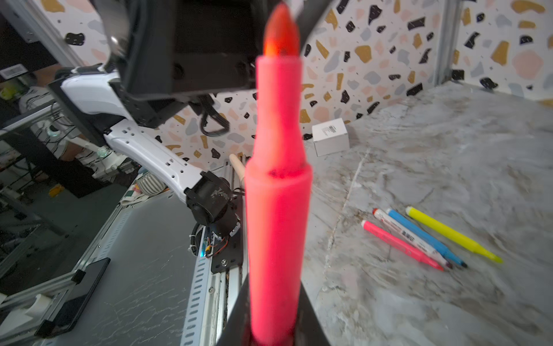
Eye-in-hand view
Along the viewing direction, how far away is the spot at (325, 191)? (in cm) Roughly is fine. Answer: approximately 47 cm
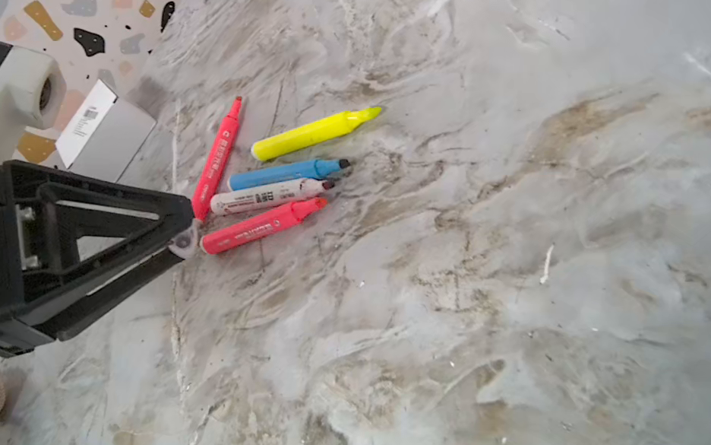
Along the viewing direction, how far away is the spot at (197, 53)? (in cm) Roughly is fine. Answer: approximately 59 cm
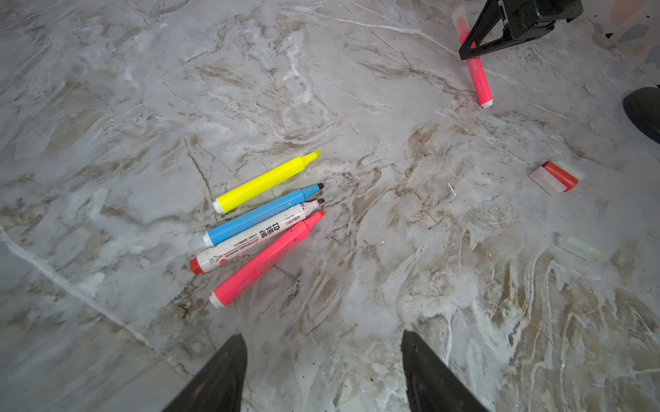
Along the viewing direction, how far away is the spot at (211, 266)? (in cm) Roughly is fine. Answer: approximately 19 cm
